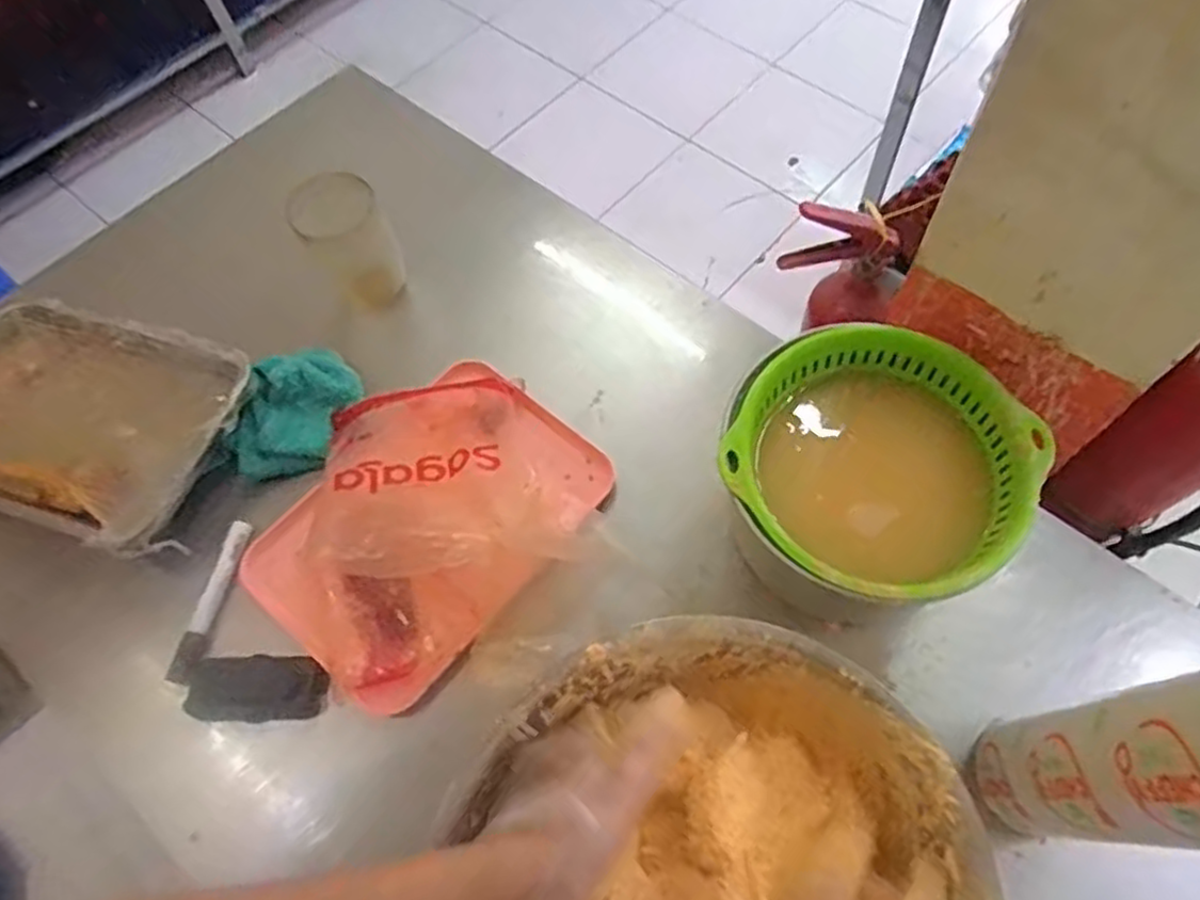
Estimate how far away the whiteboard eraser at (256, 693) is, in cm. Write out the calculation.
Opposite edges: (187, 688), (328, 688)
Real size ≈ 11.9 cm
Size in the image = 328 − 187 = 141 px
Focal length ≈ 740 px
Distance = focal length × real size / size in the image = 740 × 11.9 / 141 = 62.5 cm
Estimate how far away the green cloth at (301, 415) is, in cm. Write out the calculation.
Opposite edges: (326, 348), (250, 481)
Real size ≈ 15.1 cm
Size in the image = √((326 − 250)² + (481 − 348)²) = 153 px
Distance = focal length × real size / size in the image = 740 × 15.1 / 153 = 73.0 cm
